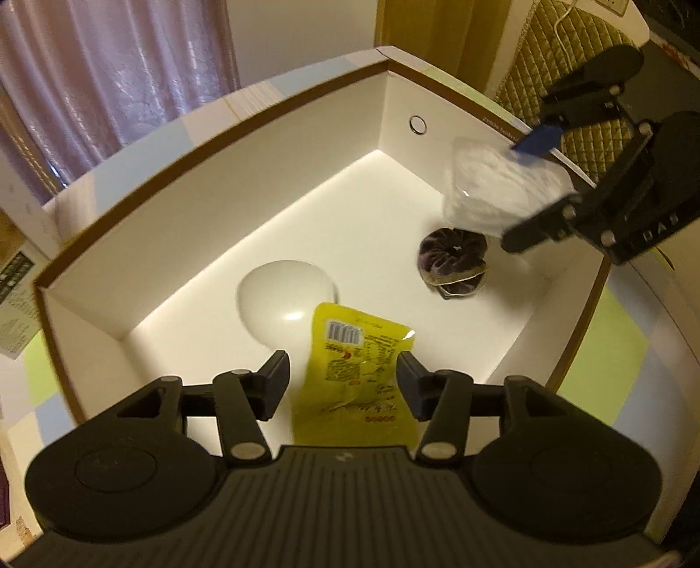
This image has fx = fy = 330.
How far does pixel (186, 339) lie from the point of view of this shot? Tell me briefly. 24.5 centimeters, roughly.
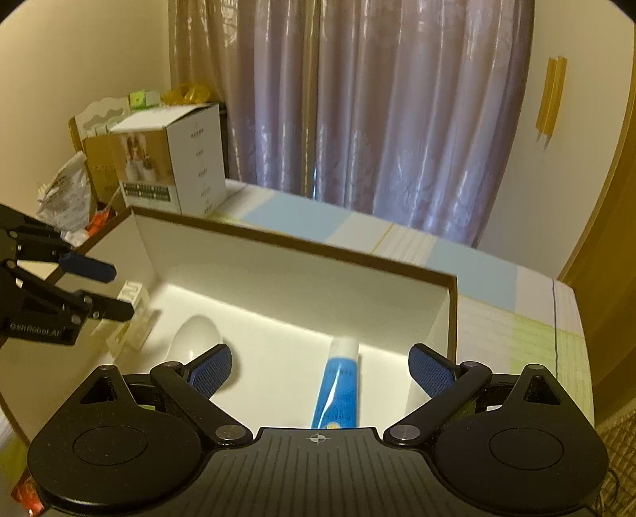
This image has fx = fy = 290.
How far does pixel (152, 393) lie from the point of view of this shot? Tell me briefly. 7.7 centimeters, roughly.
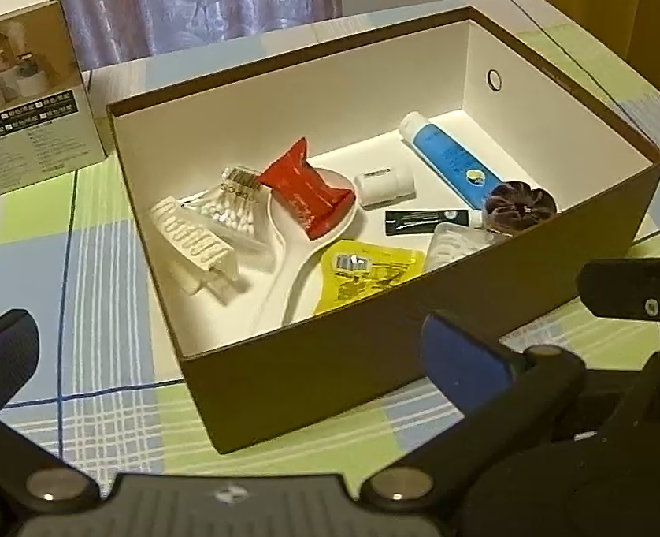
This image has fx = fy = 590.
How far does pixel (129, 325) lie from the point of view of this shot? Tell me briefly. 42.8 centimeters, roughly.
